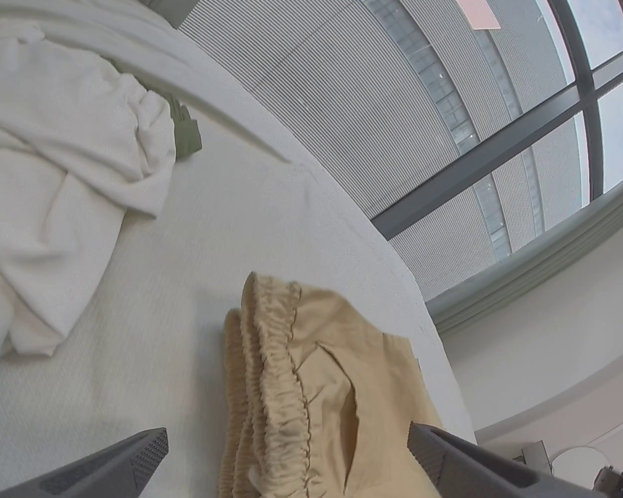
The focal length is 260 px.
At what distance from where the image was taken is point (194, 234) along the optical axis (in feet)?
0.630

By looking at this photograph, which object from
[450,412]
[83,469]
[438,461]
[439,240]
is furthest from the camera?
[439,240]

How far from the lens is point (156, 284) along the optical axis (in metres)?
0.137

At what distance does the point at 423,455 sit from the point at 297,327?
99 mm

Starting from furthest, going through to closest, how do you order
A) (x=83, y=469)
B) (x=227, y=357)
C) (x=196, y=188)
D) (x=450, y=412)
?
(x=450, y=412)
(x=196, y=188)
(x=227, y=357)
(x=83, y=469)

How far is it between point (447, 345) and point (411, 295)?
1146 millimetres

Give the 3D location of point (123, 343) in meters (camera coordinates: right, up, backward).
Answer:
(-0.093, -0.043, -0.101)

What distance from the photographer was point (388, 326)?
475 millimetres

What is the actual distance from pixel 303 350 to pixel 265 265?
110mm

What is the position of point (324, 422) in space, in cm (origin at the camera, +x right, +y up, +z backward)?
(0.9, -9.8, -12.6)

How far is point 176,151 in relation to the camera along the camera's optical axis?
0.736 feet

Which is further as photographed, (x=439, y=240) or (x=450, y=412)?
(x=439, y=240)

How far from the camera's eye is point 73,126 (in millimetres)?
99

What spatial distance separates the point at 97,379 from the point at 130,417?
0.023 metres

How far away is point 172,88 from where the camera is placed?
0.313 metres

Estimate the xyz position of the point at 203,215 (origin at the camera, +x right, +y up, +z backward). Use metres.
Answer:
(-0.093, 0.032, -0.215)

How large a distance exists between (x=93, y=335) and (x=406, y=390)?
13.07 inches

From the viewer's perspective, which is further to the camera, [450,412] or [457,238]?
[457,238]

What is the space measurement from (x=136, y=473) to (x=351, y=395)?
13.7 centimetres

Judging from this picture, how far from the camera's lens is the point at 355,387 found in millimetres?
160

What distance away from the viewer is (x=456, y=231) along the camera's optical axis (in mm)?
1577

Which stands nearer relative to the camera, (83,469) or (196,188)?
(83,469)

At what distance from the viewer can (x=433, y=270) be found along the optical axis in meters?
1.702
